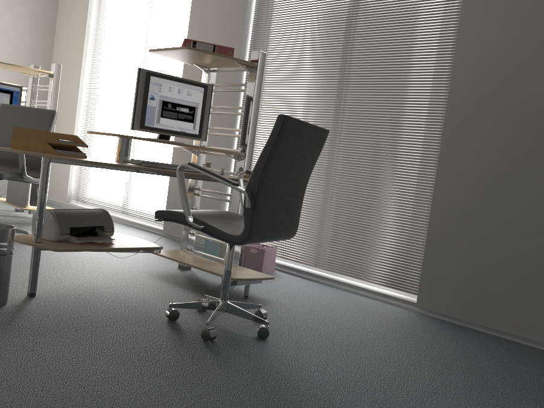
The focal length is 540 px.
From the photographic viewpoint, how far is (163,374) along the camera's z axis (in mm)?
1995

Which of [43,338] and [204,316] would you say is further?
[204,316]

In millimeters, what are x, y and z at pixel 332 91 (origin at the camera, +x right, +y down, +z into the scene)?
(478, -885, 4237)

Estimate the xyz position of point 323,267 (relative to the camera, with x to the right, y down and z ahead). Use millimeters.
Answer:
(405, 495, 4229)

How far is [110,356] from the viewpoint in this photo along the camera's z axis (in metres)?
2.11

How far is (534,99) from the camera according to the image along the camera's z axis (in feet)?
10.5

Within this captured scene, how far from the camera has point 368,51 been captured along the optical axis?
4.04 m

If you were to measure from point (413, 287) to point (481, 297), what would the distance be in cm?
49

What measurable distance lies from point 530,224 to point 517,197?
0.18 meters

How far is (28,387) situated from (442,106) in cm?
299

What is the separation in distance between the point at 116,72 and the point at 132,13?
2.42 ft

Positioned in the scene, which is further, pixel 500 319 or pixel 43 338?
pixel 500 319

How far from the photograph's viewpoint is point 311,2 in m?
4.42

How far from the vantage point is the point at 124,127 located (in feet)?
20.0

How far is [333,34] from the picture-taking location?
426 centimetres

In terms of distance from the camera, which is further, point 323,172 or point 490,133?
point 323,172

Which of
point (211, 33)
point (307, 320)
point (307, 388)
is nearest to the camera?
point (307, 388)

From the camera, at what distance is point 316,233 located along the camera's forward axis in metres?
4.28

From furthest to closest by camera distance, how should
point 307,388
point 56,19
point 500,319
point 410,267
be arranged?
point 56,19 → point 410,267 → point 500,319 → point 307,388

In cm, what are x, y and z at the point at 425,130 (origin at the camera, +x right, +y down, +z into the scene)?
(105, -51, 371)

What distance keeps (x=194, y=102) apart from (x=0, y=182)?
4.57m

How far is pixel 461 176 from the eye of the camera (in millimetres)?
3460

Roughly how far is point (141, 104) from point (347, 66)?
1689 millimetres
